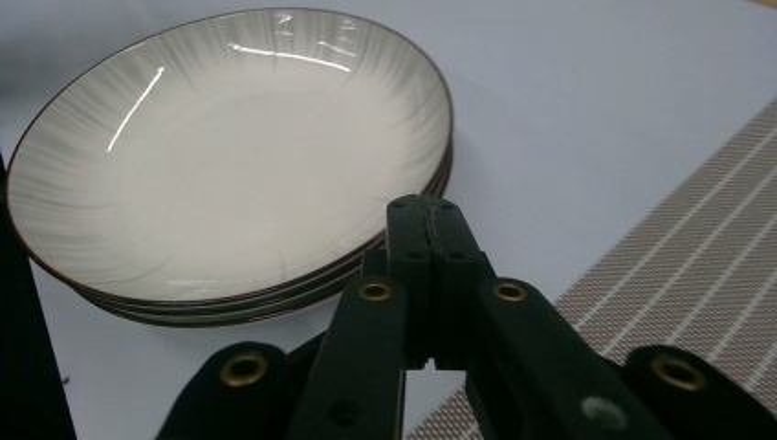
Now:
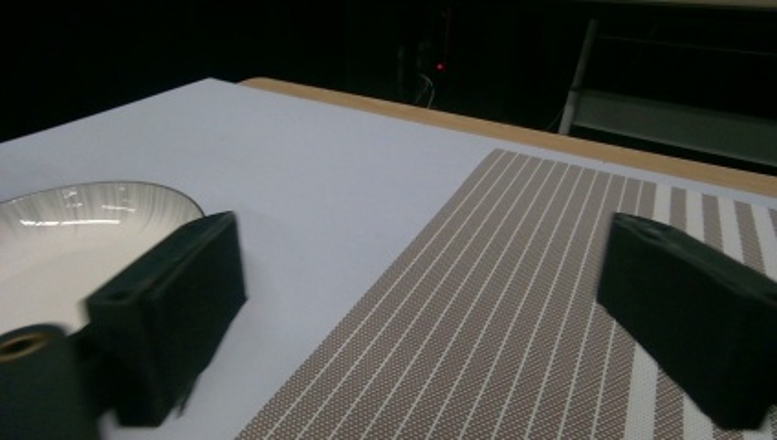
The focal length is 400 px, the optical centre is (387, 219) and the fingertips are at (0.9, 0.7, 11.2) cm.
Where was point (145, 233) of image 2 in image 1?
[356, 86]
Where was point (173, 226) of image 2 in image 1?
[387, 84]
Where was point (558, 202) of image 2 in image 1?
out of view
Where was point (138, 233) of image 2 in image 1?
[351, 85]
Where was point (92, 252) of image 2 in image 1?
[297, 97]
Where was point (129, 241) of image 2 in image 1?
[338, 92]
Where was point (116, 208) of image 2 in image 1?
[333, 47]
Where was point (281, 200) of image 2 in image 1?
[501, 72]
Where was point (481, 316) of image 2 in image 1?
out of view
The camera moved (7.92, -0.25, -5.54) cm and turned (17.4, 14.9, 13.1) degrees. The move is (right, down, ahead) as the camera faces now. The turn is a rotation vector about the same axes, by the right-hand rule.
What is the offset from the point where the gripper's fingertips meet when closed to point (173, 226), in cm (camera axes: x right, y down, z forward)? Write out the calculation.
Same point in image 1: (387, 84)
Lens distortion: small
Without the rotation = (387, 84) rotated by (-17.4, -14.9, -13.1) degrees = (267, 222)
Parallax in x = 267 - 173 = 94 px
Pixels from centre = 267 - 387 = -120 px
Depth = (focal length * move right - pixels from centre * move ahead) / parallax = (400 * 7.92 - (-120) * (-5.54)) / 94 = (3168 - 664.8) / 94 = 2503.2 / 94 = 26.6 cm
Right of the camera ~ -14.4 cm
Down from the camera ~ 0.5 cm
From the fingertips = (right, down, depth) - fingertips = (-14.4, 0.5, 26.6) - (0.9, 0.7, 11.2) = (-15.3, -0.2, 15.4) cm
Between the fingers? no
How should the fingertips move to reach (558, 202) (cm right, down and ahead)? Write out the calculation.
Same point in image 1: out of view, so can't triangulate
Depth ~ 33.2 cm
Right of the camera = (x - centre x) * depth / focal length = (558 - 387) * 33.2 / 400 = 14.2 cm
Down from the camera = (y - centre y) * depth / focal length = (202 - 219) * 33.2 / 400 = -1.4 cm
From the fingertips = (right, down, depth) - fingertips = (14.2, -1.4, 33.2) - (0.9, 0.7, 11.2) = (13.3, -2.1, 22.0) cm
Between the fingers? no
